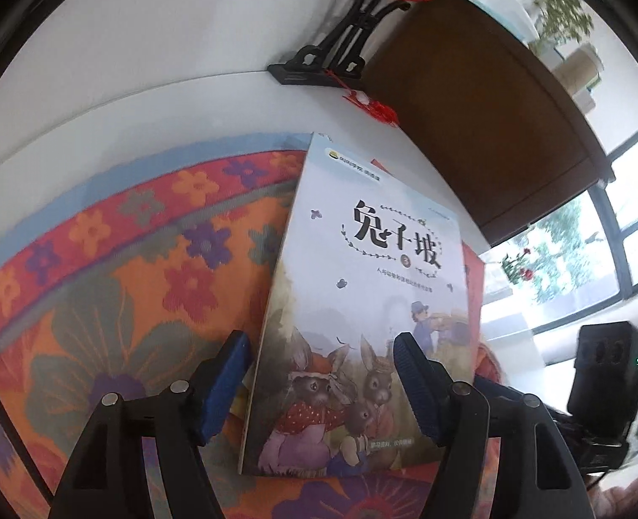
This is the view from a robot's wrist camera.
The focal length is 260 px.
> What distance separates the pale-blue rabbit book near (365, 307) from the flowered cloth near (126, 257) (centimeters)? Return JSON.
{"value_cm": 13.9}
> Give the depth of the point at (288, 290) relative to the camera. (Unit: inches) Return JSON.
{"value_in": 5.2}
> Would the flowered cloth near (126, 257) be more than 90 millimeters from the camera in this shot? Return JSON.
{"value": true}
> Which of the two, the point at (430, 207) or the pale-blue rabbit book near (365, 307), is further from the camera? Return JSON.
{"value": "point at (430, 207)"}
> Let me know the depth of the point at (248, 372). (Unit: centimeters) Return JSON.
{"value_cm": 11.0}
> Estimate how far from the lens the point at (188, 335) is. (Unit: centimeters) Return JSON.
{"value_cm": 11.0}
